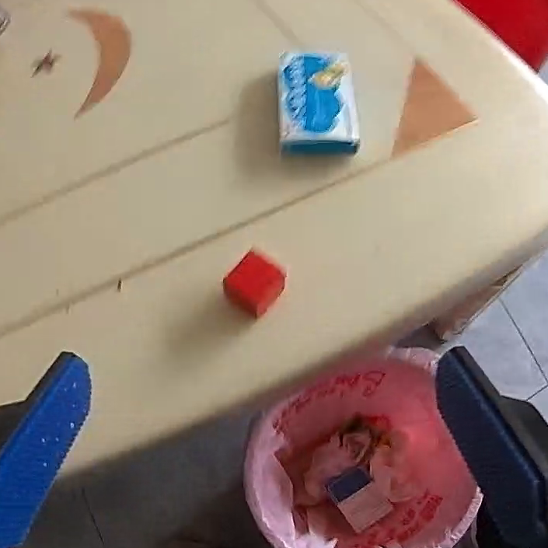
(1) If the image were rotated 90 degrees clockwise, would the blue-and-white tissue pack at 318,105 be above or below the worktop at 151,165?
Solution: below
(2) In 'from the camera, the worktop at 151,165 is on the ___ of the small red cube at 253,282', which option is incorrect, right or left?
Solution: right
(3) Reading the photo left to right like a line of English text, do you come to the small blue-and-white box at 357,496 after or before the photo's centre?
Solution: after
